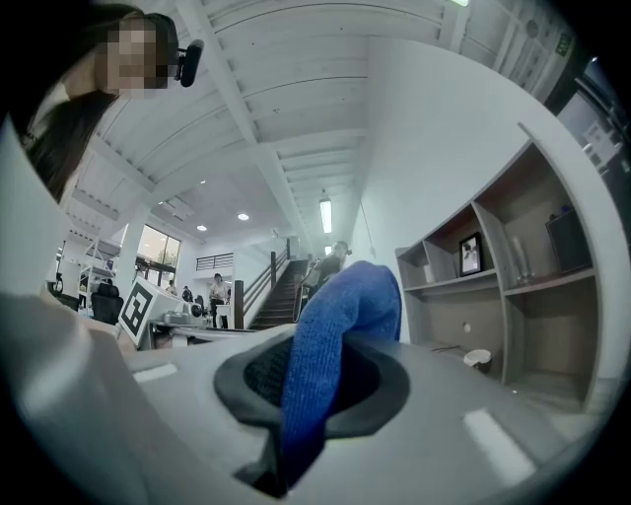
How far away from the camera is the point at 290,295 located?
13.318ft

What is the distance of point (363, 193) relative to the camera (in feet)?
6.80

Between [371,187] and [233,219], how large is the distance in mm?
4314

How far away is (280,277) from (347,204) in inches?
127.34

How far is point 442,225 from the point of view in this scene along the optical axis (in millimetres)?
469

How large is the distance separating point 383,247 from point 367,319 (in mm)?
1673

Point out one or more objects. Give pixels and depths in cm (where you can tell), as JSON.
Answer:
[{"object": "blue cloth", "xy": [341, 316], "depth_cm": 8.2}, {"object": "shelves", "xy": [513, 280]}, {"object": "cup", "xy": [477, 359]}]

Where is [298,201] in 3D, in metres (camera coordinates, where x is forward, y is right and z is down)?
(2.819, -0.362, -0.975)

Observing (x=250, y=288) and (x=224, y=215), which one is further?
(x=224, y=215)

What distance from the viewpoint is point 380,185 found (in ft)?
4.69

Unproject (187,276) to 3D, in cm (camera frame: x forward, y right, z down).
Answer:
(618.8, -662.3, 129.9)

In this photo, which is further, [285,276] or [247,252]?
[285,276]

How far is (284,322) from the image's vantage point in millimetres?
3243

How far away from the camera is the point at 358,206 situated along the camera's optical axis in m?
2.66

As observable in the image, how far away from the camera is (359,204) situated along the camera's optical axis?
243.9 cm

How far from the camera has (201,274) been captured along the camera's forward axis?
6.50m

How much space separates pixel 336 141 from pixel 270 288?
4.17m

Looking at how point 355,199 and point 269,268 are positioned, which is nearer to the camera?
point 355,199
